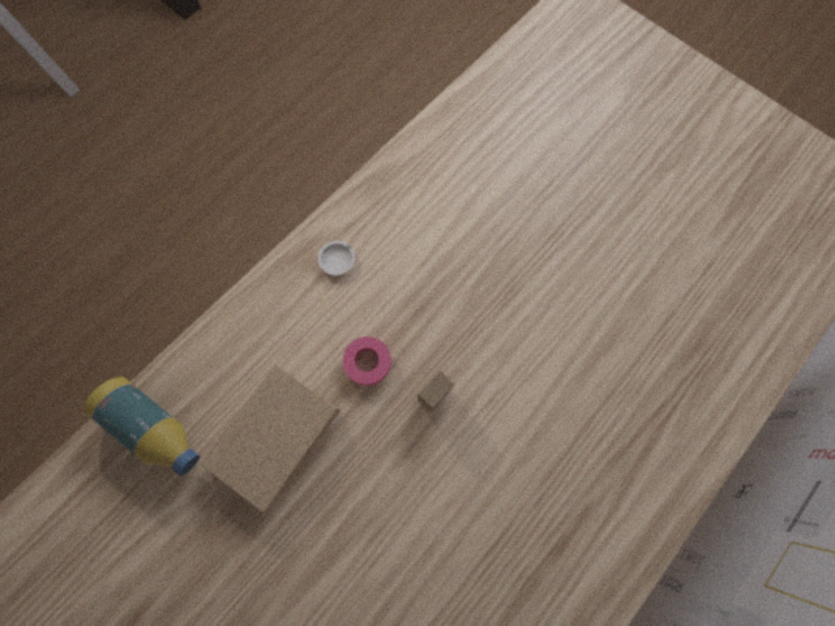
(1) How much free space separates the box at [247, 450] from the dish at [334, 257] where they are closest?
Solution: 14.2 centimeters
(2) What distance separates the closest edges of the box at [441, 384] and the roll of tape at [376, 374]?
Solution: 5.0 centimeters
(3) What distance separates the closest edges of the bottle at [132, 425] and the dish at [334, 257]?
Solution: 26.3 centimeters
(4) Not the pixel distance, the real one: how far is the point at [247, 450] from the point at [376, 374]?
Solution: 17.8 centimeters
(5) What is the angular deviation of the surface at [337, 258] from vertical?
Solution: 90°
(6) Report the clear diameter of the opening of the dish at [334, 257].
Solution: 4.3 centimeters
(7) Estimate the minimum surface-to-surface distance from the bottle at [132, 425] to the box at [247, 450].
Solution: 0.8 centimeters
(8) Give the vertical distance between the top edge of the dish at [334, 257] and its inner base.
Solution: 0.9 centimeters
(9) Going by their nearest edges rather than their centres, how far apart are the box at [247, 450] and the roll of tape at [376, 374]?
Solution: 4.0 centimeters
